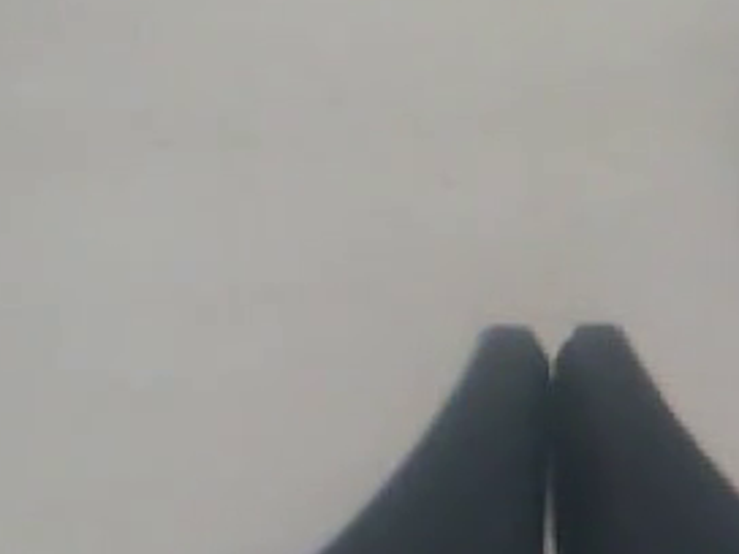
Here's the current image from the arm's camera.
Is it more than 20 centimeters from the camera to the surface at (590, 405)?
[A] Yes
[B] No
[B]
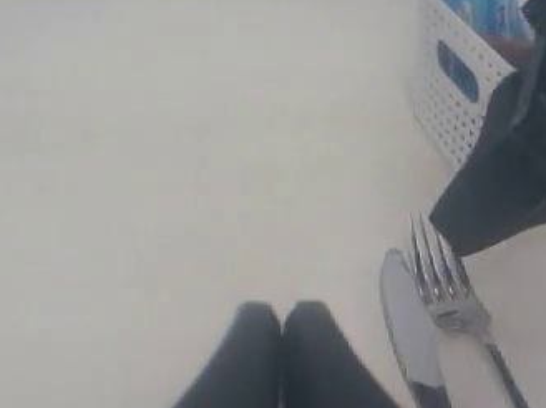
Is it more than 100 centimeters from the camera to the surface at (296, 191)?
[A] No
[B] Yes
[A]
